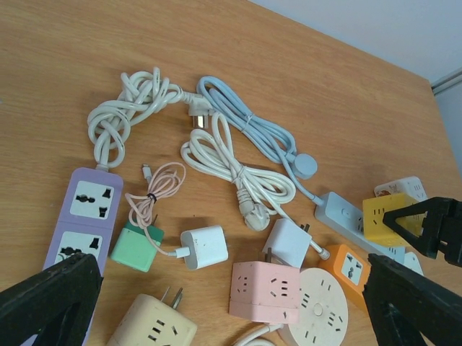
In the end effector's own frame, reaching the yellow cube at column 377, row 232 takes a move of 20 cm to the right, 17 cm down and 23 cm forward.
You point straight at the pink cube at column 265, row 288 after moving 4 cm to the right and 17 cm down.
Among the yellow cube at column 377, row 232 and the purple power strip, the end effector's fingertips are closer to the purple power strip.
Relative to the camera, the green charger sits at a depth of 28 cm.
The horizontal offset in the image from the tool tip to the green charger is 10 cm to the left.
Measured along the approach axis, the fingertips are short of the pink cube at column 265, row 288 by 14 cm.
